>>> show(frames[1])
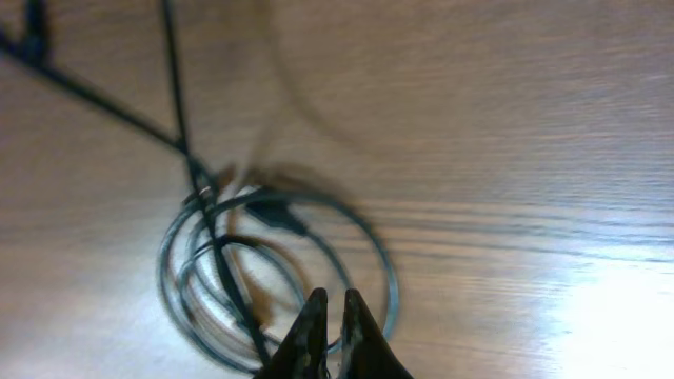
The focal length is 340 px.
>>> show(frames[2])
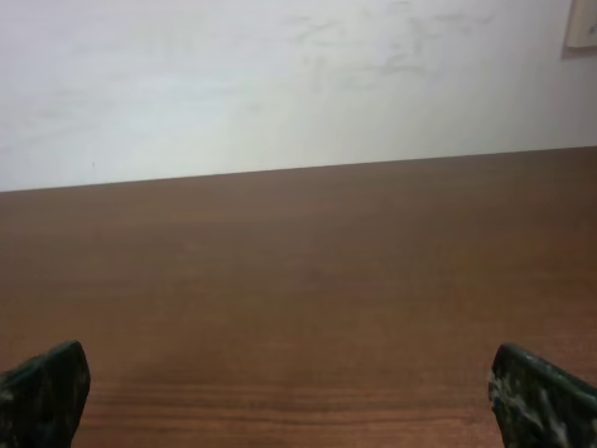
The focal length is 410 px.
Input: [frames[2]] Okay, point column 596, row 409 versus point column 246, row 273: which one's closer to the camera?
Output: Point column 596, row 409.
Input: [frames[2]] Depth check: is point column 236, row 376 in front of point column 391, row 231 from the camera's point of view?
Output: Yes.
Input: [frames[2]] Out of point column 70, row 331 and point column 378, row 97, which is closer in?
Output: Point column 70, row 331.
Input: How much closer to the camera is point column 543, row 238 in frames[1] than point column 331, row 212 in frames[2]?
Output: 31.7 centimetres.
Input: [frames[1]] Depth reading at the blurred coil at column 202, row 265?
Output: Approx. 27.1 centimetres.
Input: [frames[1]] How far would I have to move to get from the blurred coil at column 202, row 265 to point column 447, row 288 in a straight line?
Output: Approx. 18.5 centimetres.
